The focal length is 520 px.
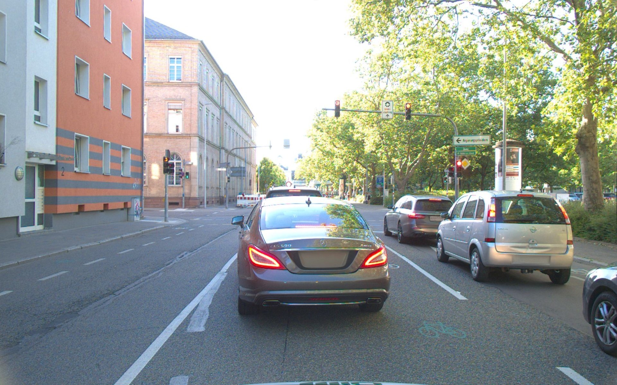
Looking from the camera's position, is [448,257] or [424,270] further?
[448,257]

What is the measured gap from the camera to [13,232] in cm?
1538

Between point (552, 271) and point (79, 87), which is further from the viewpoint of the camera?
point (79, 87)

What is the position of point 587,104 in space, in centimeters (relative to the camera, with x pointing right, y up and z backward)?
(905, 268, -1714)

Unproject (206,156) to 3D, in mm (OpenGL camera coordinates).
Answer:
(-9976, 2957, -48407)

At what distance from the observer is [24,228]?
1646 centimetres

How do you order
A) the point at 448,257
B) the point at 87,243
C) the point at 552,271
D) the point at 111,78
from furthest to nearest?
1. the point at 111,78
2. the point at 87,243
3. the point at 448,257
4. the point at 552,271

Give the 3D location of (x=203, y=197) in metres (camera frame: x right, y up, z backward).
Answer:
(-9.90, -0.73, -46.65)

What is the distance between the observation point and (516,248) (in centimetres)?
894

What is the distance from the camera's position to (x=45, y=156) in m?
16.1

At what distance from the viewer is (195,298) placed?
7.55 m

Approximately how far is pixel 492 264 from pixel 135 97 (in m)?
21.5

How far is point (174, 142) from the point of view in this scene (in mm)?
44114

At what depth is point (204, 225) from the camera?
23841mm

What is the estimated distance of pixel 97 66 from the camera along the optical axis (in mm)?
21210

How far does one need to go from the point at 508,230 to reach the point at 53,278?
808 centimetres

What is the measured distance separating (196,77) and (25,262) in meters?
34.7

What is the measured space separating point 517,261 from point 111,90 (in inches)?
761

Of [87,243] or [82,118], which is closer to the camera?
[87,243]

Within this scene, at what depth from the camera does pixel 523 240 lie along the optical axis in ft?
29.3

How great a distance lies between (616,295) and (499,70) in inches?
706

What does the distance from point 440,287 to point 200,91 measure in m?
39.5

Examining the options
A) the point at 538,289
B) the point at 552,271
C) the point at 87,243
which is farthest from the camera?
the point at 87,243
